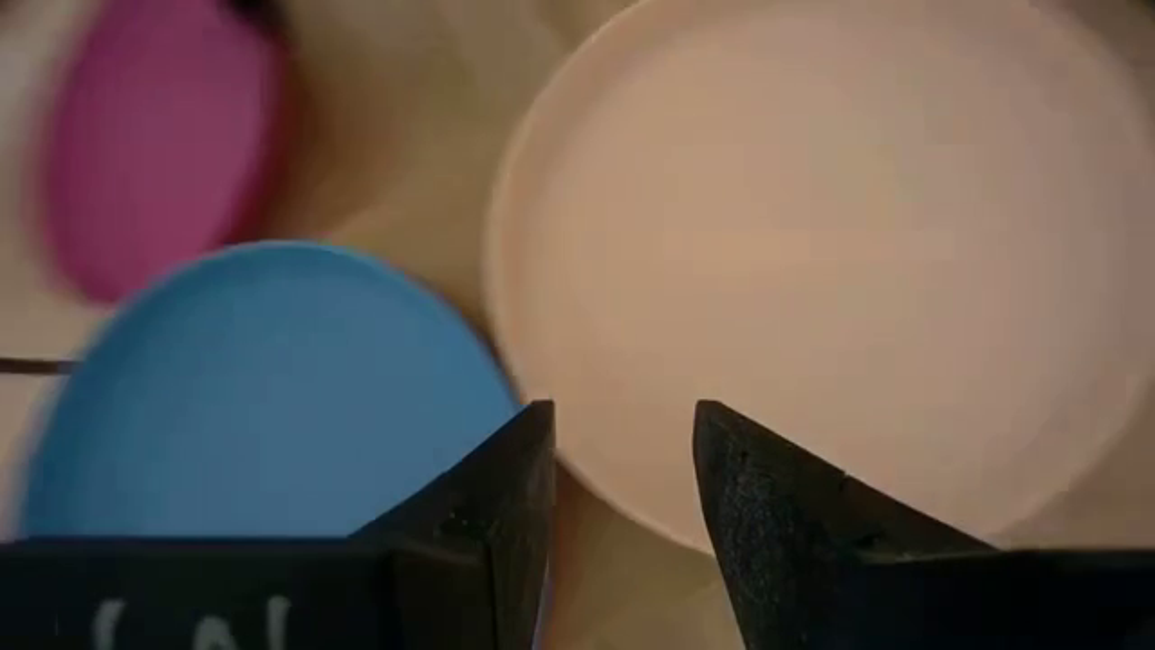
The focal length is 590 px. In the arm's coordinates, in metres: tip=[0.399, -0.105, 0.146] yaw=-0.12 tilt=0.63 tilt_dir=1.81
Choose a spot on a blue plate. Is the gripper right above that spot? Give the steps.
Blue plate: pixel (286, 387)
Going straight down, the gripper lands at: (678, 447)
Offset right in the image ≈ -0.153 m
Offset up in the image ≈ 0.025 m
Image right, in the arm's axes = (cos(yaw), sin(yaw)) = (cos(-0.12), sin(-0.12)) = (0.993, -0.120)
Image up, in the arm's axes = (-sin(yaw), cos(yaw)) = (0.120, 0.993)
Move = offset right × image right + offset up × image up = -0.153 × (0.993, -0.120) + 0.025 × (0.120, 0.993) = (-0.149, 0.043) m
Goal = tip + move = (0.399, -0.105) + (-0.149, 0.043) = (0.250, -0.062) m
Length of the move = √((-0.149)² + 0.043²) = 0.155 m
Lined up (within 0.02 m)? 0.155 ≥ 0.02, so no
